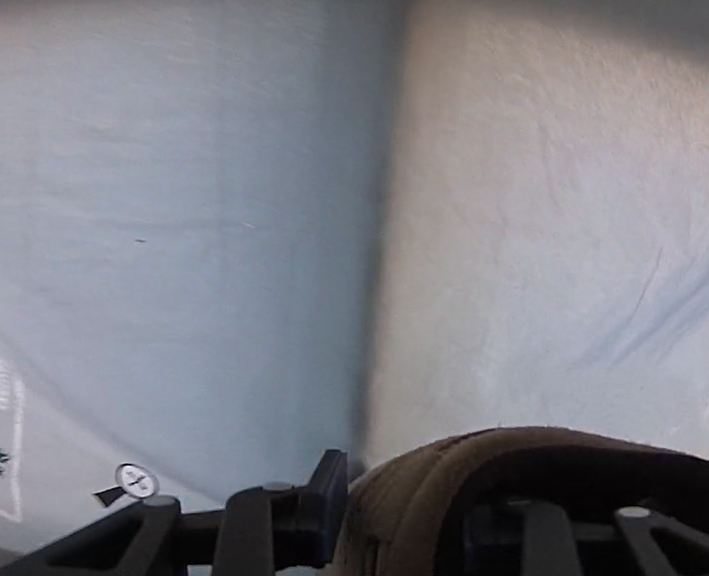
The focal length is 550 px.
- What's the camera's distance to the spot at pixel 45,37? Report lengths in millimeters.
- 219 millimeters
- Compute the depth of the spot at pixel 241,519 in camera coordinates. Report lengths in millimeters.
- 89 millimeters
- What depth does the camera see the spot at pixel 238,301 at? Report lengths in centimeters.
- 26.0 centimeters
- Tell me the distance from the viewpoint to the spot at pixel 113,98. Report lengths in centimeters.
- 23.0 centimeters
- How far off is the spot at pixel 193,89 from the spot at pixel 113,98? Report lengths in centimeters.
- 4.0 centimeters
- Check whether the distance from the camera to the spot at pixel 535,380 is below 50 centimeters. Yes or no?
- yes
